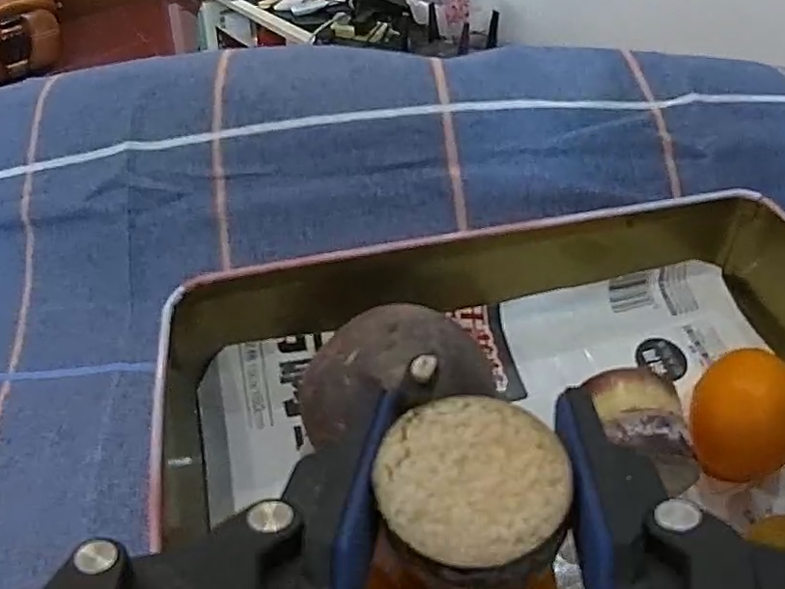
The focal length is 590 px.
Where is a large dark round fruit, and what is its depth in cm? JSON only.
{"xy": [360, 377], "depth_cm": 13.0}
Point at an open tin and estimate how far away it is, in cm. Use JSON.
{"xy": [778, 222], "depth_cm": 18.9}
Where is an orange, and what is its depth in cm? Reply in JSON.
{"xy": [743, 414], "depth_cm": 14.4}
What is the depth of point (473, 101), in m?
0.225
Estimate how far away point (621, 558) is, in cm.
7.0
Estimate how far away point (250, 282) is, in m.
0.156
